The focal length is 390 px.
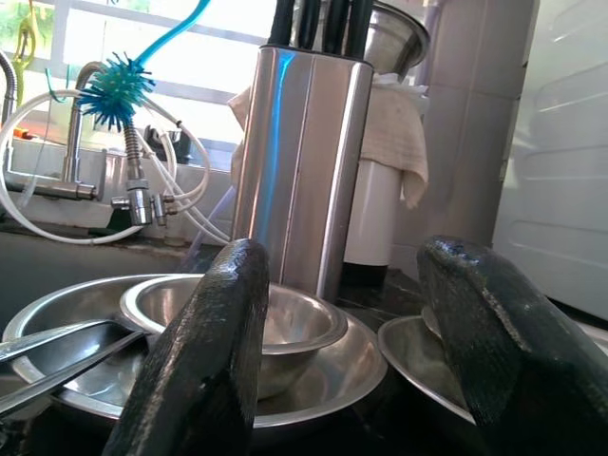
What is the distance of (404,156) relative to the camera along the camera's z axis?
1.679 ft

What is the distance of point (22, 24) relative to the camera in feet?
2.007

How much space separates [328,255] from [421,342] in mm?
127

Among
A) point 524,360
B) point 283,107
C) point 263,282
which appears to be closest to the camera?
point 524,360

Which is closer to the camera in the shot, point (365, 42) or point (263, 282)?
point (263, 282)

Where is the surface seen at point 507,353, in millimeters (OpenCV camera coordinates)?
(33, 22, 61)

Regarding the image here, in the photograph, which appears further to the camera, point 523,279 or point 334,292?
point 334,292

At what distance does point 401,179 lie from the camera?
1.729 ft

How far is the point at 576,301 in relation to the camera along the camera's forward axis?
0.391 metres

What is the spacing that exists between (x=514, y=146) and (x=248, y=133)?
380 mm

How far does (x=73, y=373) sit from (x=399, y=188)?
1.485 ft

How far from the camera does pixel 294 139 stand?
0.336 m

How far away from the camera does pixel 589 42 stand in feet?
1.387

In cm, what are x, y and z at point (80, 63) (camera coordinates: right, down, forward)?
(-37.3, -26.4, 62.4)

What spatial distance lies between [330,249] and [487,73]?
1.815ft

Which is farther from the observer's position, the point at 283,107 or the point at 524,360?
the point at 283,107

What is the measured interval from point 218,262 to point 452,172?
2.261ft

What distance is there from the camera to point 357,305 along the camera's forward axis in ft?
1.397

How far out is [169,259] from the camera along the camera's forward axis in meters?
0.573

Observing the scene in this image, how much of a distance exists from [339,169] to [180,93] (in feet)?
1.431

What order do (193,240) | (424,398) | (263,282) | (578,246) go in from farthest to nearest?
(193,240) → (578,246) → (424,398) → (263,282)

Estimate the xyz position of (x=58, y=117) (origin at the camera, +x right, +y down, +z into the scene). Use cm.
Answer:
(-39.3, -16.7, 59.9)

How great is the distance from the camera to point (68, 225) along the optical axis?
604 mm
